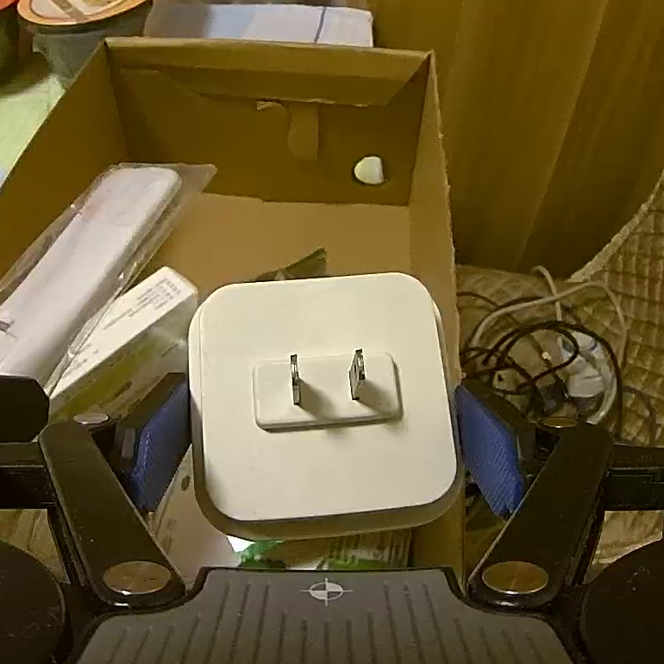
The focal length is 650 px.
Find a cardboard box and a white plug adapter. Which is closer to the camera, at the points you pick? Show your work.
Cardboard box: pixel (285, 121), depth ≈ 41.5 cm
White plug adapter: pixel (324, 429), depth ≈ 11.5 cm
Comparison: 11.5 < 41.5
Closer to the camera: white plug adapter
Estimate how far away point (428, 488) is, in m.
0.110
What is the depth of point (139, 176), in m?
0.224
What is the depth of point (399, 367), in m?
0.121
